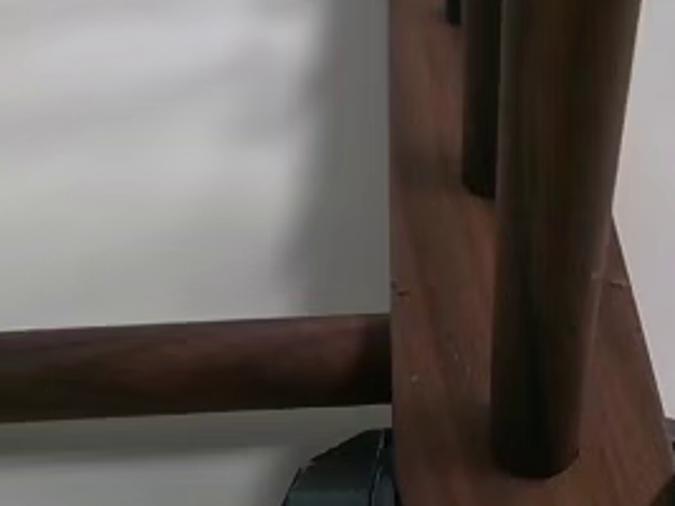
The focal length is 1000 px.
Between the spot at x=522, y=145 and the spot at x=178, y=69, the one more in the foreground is the spot at x=522, y=145.
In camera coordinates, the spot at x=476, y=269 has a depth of 10 cm.
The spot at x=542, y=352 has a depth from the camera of 7 cm.
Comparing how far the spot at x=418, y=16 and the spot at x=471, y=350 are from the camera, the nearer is the spot at x=471, y=350.
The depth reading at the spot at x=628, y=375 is 9 cm.
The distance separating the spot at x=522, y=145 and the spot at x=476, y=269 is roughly 4 cm.
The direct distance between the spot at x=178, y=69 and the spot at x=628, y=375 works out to 13 cm.
